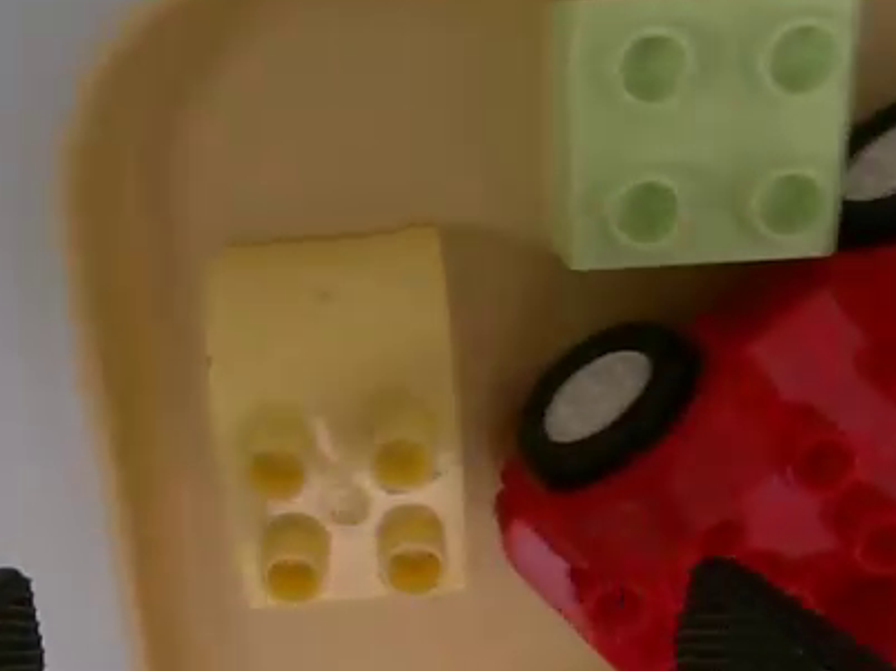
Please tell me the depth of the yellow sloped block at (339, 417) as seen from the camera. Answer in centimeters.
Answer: 11.1 centimeters
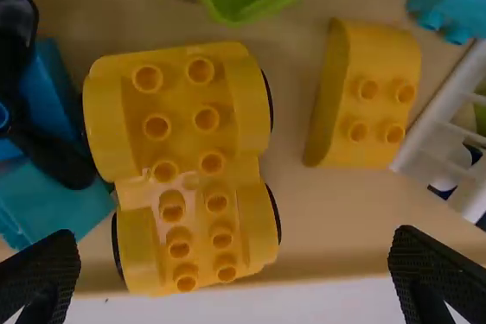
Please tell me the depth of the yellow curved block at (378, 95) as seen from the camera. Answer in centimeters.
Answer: 12.8 centimeters
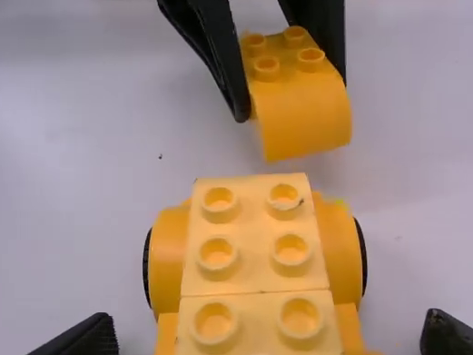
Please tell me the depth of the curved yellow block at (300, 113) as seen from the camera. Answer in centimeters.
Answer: 11.9 centimeters
